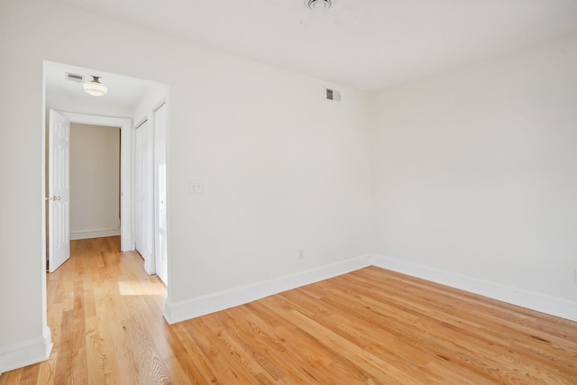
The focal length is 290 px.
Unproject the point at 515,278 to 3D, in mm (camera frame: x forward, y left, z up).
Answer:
(2873, -2276, -860)

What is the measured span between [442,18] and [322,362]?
270 centimetres

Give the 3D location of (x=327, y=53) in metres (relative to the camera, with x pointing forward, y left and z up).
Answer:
(2.83, -0.39, 1.37)

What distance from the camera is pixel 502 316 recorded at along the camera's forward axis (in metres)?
2.57

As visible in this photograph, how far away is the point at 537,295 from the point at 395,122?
245 centimetres

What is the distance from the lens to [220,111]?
2.75 metres

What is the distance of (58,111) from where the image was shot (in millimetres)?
4312

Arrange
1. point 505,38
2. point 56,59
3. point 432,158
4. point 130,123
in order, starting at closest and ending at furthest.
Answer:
point 56,59 → point 505,38 → point 432,158 → point 130,123

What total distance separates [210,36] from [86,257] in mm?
4084

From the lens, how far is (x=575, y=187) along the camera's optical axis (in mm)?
2516

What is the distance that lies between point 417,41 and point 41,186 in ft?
10.6

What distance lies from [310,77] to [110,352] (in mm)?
3284

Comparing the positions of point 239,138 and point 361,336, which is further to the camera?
point 239,138

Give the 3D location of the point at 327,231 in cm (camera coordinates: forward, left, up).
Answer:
(368, -50, -50)

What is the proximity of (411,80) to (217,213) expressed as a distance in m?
2.91

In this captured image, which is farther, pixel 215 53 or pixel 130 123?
pixel 130 123

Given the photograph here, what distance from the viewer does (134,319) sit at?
2545mm

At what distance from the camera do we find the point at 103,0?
1.97m

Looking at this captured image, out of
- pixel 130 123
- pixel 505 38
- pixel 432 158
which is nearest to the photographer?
pixel 505 38

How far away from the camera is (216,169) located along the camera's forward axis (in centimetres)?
274

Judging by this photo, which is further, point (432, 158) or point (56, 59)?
point (432, 158)

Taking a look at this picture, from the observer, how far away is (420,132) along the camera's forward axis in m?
3.63

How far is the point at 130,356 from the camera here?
79.0 inches
